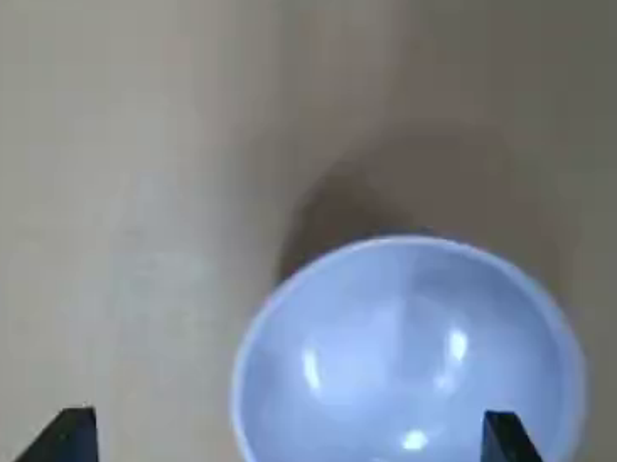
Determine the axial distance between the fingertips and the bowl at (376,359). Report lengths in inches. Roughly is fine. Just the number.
5

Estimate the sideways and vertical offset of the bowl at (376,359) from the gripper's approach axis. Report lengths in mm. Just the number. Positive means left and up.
[-28, -34]

